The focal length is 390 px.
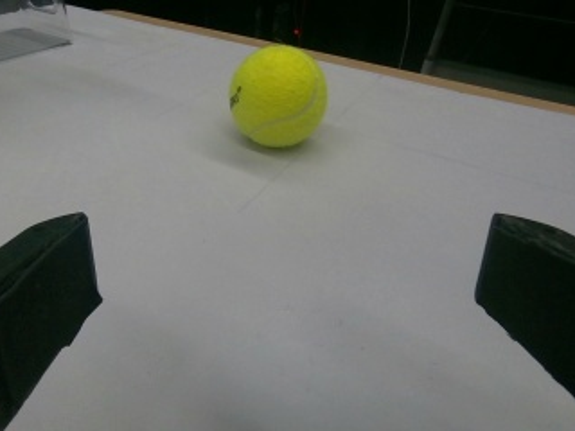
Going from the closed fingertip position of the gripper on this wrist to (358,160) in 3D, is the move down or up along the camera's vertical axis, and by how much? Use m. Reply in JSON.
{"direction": "up", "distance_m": 0.044}

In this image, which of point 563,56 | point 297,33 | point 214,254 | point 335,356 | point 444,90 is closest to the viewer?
point 335,356

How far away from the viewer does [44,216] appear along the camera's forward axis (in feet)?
0.65

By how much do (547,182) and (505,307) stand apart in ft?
0.77

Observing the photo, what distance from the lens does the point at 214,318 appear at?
161 millimetres

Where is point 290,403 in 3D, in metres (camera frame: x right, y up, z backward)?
(0.001, -0.066, -0.137)

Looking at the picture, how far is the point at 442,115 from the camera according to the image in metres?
0.35

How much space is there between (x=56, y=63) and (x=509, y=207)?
0.41m

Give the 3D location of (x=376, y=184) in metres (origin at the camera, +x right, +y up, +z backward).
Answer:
(0.056, 0.020, -0.255)

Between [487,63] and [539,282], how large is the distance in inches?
64.34

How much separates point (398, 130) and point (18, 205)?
27.1cm

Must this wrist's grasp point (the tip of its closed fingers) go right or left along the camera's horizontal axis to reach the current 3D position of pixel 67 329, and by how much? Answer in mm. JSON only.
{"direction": "left", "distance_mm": 42}

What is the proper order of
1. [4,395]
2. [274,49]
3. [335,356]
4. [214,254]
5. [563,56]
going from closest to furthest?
[4,395], [335,356], [214,254], [274,49], [563,56]

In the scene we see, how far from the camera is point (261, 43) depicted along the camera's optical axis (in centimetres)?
48.8

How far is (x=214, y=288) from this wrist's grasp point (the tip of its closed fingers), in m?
0.07

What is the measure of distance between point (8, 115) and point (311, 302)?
10.75 inches

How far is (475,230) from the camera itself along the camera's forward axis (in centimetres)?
22.8

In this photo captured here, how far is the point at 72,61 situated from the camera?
37.8 cm

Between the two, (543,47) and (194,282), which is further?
(543,47)

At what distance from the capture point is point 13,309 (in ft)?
0.19

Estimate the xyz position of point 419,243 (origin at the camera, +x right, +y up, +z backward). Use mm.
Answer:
(69, -15, -214)

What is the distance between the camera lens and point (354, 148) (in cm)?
29.1

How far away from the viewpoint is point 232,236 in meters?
0.20

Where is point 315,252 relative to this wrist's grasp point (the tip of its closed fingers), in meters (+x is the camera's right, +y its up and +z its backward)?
(0.015, -0.012, -0.086)

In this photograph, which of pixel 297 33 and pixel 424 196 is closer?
pixel 424 196

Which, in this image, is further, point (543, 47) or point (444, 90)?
point (543, 47)

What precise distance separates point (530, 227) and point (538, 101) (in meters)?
0.42
